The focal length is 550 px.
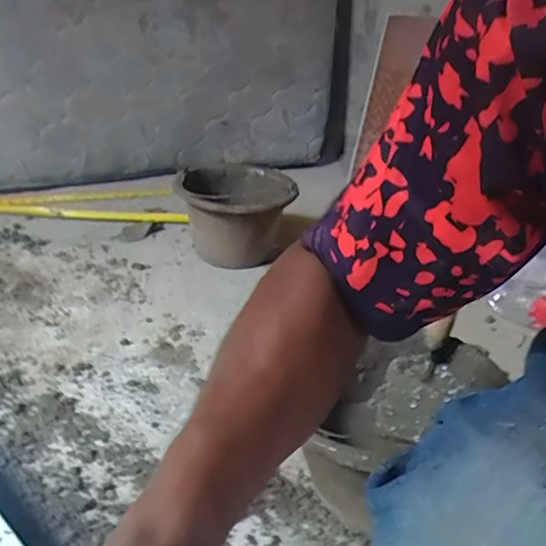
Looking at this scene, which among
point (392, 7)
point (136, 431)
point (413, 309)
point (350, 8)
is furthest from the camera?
point (350, 8)

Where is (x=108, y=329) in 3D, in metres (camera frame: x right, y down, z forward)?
(-0.269, 0.093, 0.896)

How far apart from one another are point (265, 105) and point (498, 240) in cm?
148.3

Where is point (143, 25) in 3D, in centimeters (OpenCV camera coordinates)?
(-30.4, -58.5, 128.9)

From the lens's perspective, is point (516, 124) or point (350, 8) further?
point (350, 8)

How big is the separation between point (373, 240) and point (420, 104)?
0.237 ft

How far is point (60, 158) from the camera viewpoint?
1.372 metres

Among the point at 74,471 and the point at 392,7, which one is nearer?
the point at 74,471

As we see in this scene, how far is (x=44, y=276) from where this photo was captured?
102.6 centimetres

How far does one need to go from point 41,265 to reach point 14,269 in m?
0.050

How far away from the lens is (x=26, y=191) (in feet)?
4.412

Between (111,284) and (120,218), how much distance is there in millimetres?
284

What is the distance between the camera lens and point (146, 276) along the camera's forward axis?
3.422 feet

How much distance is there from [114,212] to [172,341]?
51.6cm

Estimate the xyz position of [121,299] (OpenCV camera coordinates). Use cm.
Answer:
(-27.1, 4.8, 97.7)

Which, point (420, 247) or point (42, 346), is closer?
point (420, 247)

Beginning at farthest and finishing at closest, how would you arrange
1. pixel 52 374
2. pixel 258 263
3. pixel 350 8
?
pixel 350 8 > pixel 258 263 > pixel 52 374

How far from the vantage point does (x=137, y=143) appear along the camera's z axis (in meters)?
1.475

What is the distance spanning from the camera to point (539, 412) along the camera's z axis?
244mm

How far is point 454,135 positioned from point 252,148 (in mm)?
1503

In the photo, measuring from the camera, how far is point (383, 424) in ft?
2.136

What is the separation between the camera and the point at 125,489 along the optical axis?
61.9cm

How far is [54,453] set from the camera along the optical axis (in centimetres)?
66.1
